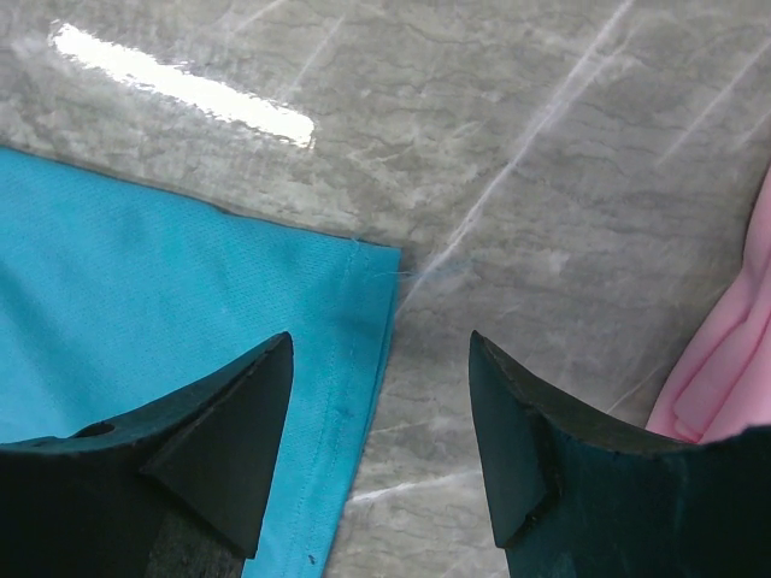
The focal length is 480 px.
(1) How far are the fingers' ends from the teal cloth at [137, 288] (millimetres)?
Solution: About 99 mm
